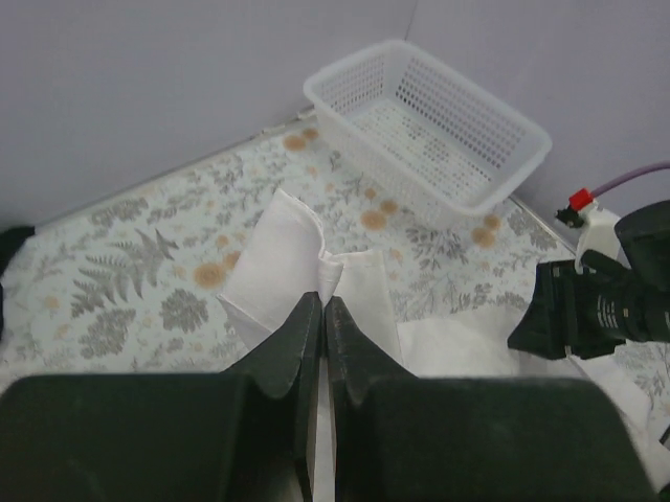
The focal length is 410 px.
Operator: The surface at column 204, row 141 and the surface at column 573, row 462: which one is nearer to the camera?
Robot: The surface at column 573, row 462
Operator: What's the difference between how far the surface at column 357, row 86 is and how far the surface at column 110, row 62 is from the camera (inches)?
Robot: 10.3 inches
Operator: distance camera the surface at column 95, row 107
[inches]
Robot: 19.7 inches
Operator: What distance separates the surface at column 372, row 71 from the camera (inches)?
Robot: 29.2 inches
